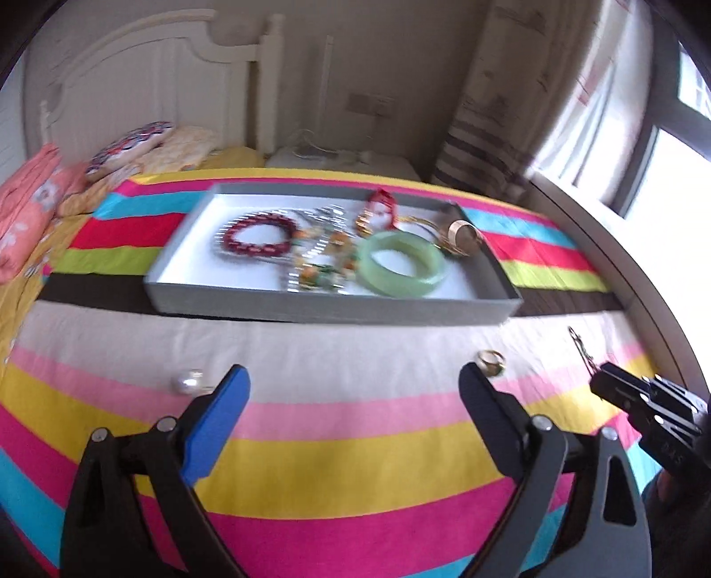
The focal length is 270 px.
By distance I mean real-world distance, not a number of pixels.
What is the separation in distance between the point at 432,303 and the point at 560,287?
23.3 centimetres

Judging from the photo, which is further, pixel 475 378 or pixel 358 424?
pixel 358 424

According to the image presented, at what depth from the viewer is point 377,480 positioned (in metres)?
0.123

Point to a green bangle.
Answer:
(402, 265)

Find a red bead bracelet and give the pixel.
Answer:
(262,236)

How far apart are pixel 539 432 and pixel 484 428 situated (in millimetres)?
24

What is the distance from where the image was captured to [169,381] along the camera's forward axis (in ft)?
0.463

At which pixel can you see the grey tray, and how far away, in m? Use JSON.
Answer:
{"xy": [311, 307], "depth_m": 0.179}

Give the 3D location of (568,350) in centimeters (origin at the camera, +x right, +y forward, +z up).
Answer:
(21.3, 20.7, -5.7)

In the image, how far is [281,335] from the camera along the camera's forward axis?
18.3 centimetres

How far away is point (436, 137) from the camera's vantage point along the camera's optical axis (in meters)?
0.955

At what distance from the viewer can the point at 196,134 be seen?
767 mm

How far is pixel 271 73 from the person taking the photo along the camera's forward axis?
707 mm

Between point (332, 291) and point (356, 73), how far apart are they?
98.1cm

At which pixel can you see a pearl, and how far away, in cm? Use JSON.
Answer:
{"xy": [189, 383], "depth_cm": 13.6}

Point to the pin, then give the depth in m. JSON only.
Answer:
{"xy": [580, 349], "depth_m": 0.210}

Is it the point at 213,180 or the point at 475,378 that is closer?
the point at 475,378

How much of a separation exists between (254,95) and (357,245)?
0.955 m

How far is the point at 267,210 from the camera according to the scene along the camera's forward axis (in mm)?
283

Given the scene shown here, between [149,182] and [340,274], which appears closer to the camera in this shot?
[340,274]

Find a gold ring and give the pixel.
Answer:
(491, 360)

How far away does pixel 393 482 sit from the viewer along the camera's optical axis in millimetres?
123

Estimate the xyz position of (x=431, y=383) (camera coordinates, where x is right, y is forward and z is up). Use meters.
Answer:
(0.051, 0.171, -0.061)
